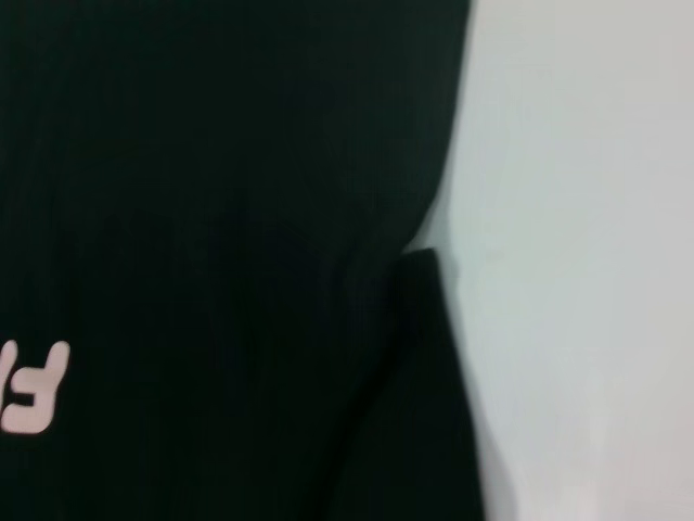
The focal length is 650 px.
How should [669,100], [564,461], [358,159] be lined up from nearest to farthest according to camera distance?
[564,461], [669,100], [358,159]

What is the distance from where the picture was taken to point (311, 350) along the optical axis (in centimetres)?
28.5

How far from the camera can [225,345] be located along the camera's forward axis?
30.3 centimetres

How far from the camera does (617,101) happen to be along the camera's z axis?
0.919 ft

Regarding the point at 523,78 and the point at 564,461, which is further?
the point at 523,78

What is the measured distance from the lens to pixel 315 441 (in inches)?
10.55

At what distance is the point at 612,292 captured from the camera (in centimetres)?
24.9

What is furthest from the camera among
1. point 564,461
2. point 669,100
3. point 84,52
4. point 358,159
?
point 84,52

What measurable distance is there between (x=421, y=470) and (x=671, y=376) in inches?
3.75

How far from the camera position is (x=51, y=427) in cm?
32.1

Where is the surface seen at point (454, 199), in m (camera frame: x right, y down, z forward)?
(0.045, -0.028, 0.290)

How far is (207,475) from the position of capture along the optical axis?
0.28m

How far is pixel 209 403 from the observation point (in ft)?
0.96

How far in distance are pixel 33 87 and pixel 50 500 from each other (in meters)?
0.27

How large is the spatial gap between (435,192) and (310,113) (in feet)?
0.29

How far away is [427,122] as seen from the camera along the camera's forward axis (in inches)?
12.23

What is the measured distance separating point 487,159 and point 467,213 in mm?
27

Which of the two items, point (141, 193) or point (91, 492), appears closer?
point (91, 492)

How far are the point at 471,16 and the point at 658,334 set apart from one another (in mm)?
180

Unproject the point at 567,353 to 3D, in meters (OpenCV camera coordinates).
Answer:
(0.080, 0.034, 0.247)

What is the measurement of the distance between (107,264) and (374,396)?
0.17 m

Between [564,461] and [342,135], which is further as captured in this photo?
[342,135]

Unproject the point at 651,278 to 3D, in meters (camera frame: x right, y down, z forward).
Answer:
(0.111, 0.006, 0.246)
